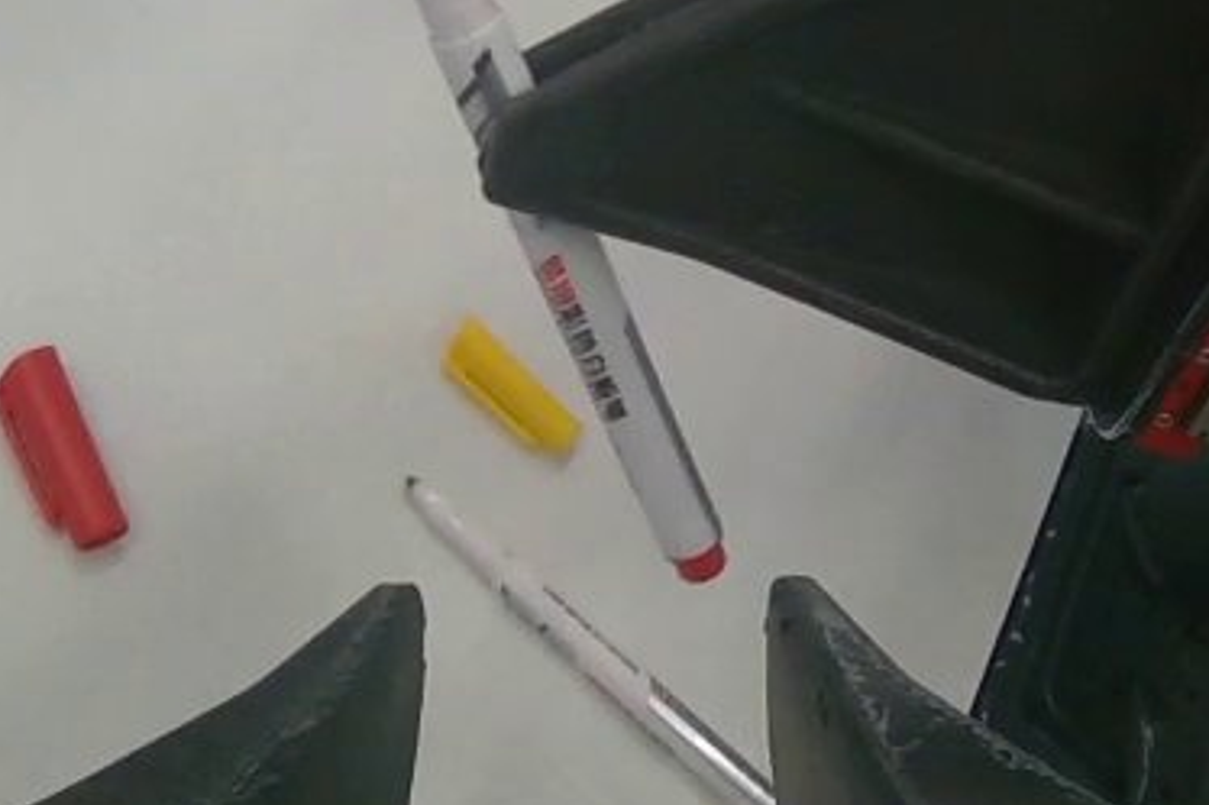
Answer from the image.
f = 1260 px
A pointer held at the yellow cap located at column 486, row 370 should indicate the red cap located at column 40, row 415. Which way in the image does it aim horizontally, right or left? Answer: left
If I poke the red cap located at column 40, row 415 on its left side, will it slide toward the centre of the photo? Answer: yes
